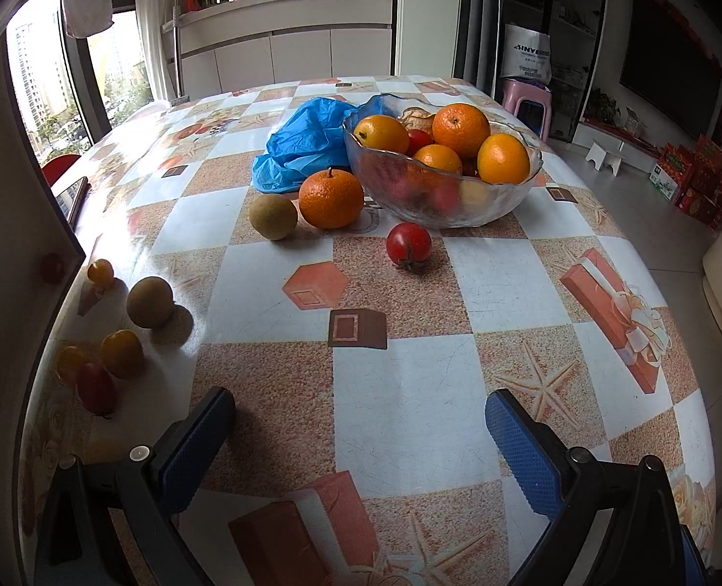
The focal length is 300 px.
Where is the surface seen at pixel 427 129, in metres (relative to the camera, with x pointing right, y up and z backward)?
(0.047, 0.116, -0.186)

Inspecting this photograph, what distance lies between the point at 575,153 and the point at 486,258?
92.43 inches

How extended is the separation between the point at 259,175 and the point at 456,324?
17.1 centimetres

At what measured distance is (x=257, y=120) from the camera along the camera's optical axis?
30.4cm

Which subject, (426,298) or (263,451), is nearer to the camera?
(263,451)

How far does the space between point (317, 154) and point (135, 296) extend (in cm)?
14.6

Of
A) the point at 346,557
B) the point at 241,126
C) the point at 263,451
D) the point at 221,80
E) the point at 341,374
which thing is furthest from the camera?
the point at 221,80

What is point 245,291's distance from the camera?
0.476 ft

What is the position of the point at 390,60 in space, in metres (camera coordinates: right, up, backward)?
(0.146, 1.136, -1.133)

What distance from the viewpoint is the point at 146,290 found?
0.120m

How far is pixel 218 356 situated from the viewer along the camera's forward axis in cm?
12.3

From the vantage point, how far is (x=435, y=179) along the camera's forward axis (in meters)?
0.133

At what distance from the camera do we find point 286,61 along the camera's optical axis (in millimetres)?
1103

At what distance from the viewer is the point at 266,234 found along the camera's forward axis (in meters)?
0.158

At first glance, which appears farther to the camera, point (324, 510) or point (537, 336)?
point (537, 336)

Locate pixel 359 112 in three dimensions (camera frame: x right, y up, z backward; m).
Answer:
(-0.001, 0.125, -0.181)

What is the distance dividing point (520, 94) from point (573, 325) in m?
1.573

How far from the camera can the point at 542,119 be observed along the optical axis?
121.7 centimetres

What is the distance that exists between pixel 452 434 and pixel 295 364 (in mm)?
70

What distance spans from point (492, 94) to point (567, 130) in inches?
37.10

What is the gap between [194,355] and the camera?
122 mm

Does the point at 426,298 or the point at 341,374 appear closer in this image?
the point at 341,374

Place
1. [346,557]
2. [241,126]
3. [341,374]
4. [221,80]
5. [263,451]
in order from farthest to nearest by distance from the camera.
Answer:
[221,80] > [241,126] > [341,374] > [263,451] > [346,557]
